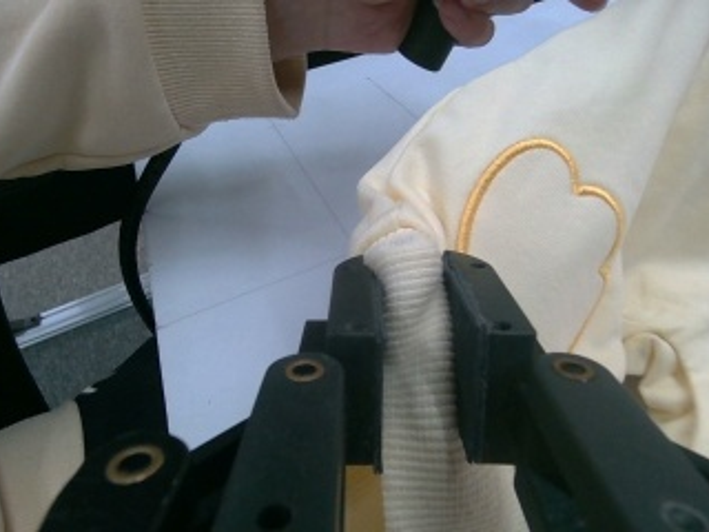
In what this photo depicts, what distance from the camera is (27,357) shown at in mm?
1128

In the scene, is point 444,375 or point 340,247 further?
point 340,247

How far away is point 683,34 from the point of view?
199 mm

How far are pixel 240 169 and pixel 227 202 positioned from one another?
0.036 m

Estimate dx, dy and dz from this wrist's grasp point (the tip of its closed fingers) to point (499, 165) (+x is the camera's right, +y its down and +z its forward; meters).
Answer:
(0.040, -0.042, 0.056)

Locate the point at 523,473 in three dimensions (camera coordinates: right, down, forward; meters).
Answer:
(0.027, 0.033, 0.075)

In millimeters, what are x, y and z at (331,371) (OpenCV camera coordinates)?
(-3, 16, 72)

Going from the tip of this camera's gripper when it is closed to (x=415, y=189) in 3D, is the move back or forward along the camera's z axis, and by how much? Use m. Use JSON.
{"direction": "forward", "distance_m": 0.048}

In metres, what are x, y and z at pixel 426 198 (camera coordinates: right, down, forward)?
(0.024, -0.023, 0.160)

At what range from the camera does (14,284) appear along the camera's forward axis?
131.3 centimetres

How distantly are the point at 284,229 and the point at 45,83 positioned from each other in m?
0.131

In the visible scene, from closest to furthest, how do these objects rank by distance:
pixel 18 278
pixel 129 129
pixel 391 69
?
pixel 129 129 < pixel 391 69 < pixel 18 278

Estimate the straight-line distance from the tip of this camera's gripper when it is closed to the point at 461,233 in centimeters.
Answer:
5.2

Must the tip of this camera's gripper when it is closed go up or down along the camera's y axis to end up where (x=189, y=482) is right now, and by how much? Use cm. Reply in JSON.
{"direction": "down", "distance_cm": 2.0}

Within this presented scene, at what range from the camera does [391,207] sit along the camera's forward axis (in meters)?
0.153

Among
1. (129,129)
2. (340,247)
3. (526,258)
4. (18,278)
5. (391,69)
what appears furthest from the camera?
(18,278)

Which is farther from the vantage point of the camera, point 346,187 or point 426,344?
point 346,187

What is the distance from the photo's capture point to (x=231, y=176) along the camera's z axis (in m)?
0.329

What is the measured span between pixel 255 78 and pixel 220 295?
108mm

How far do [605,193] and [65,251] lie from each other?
1520mm

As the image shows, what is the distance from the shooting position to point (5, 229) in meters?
1.136

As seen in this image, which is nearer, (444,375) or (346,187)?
(444,375)

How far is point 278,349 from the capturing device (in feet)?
0.725

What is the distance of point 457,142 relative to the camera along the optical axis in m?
0.169

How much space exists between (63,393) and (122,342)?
0.155 metres

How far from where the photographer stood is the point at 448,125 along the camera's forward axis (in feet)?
0.565

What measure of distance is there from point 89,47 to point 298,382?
0.202 m
